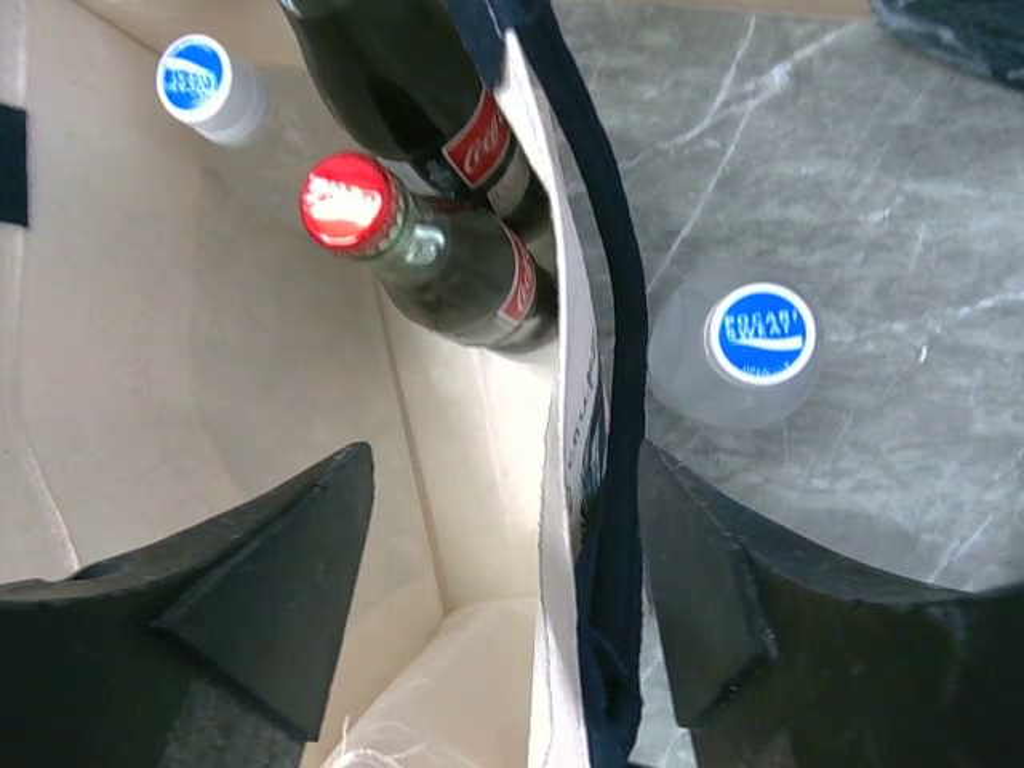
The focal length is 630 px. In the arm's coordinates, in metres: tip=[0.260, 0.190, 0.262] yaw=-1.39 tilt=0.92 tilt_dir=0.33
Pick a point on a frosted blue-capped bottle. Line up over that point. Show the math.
Frosted blue-capped bottle: pixel (744, 344)
Going straight down, the gripper lands at: (601, 421)
Error right in the picture ≈ 0.061 m
Error up in the picture ≈ 0.029 m
Picture right, in the arm's axes = (cos(yaw), sin(yaw)) = (cos(-1.39), sin(-1.39)) = (0.180, -0.984)
Picture up, in the arm's axes = (-sin(yaw), cos(yaw)) = (0.984, 0.180)
Move = error right · picture right + error up · picture up = 0.061 · (0.180, -0.984) + 0.029 · (0.984, 0.180) = (0.040, -0.055) m
New position = tip + move = (0.260, 0.190) + (0.040, -0.055) = (0.300, 0.135) m
Distance to move = √(0.040² + (-0.055)²) = 0.068 m
Lined up before the move (within 0.02 m)? 0.068 ≥ 0.02, so no
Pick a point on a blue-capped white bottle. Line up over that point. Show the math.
Blue-capped white bottle: pixel (204, 84)
Going straight down, the gripper lands at: (601, 421)
Error right in the picture ≈ -0.116 m
Error up in the picture ≈ 0.123 m
Picture right, in the arm's axes = (cos(yaw), sin(yaw)) = (cos(-1.39), sin(-1.39)) = (0.180, -0.984)
Picture up, in the arm's axes = (-sin(yaw), cos(yaw)) = (0.984, 0.180)
Move = error right · picture right + error up · picture up = -0.116 · (0.180, -0.984) + 0.123 · (0.984, 0.180) = (0.100, 0.136) m
New position = tip + move = (0.260, 0.190) + (0.100, 0.136) = (0.360, 0.326) m
Distance to move = √(0.100² + 0.136²) = 0.169 m
Lined up before the move (within 0.02 m)? 0.169 ≥ 0.02, so no
